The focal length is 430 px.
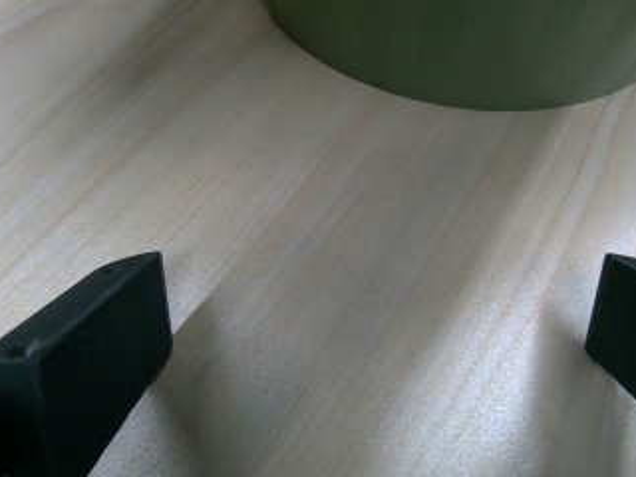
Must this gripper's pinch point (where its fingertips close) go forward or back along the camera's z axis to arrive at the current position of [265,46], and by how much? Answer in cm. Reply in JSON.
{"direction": "forward", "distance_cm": 3.1}

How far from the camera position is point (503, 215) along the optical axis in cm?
11.2

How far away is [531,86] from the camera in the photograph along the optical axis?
120 millimetres

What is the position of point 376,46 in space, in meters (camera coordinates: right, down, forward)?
(0.017, -0.054, 0.121)

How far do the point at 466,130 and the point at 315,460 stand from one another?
97 millimetres

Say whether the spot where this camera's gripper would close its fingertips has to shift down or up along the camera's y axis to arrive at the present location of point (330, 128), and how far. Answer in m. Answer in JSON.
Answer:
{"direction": "up", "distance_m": 0.040}

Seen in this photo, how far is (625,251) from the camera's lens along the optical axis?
0.348 ft

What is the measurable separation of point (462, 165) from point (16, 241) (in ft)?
0.395

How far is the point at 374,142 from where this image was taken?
0.125m

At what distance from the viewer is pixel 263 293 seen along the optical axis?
106mm

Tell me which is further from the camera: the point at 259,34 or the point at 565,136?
the point at 259,34

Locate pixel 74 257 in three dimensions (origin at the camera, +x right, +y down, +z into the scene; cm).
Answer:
(-6.1, 0.5, 11.2)

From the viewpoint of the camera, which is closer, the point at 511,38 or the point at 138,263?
the point at 138,263

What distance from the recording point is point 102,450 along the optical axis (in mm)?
66

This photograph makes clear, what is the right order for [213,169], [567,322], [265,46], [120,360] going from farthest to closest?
[265,46] > [213,169] > [567,322] > [120,360]

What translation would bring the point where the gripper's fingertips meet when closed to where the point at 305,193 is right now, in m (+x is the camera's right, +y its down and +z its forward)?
(-0.019, -0.020, 0.005)

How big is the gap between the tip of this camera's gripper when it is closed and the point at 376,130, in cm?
4.2

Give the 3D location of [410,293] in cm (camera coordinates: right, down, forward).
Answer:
(2.3, 1.3, 10.4)

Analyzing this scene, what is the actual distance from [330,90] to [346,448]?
0.101 metres

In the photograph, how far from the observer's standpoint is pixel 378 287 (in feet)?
0.345

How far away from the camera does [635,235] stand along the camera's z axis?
0.108m

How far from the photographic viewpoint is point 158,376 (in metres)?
0.097

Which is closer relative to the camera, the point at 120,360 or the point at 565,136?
the point at 120,360

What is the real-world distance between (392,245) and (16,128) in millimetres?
116

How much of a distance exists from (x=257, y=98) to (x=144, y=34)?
5.0 centimetres

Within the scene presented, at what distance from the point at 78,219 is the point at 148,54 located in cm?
6.2

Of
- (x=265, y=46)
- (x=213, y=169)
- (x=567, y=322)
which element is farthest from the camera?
(x=265, y=46)
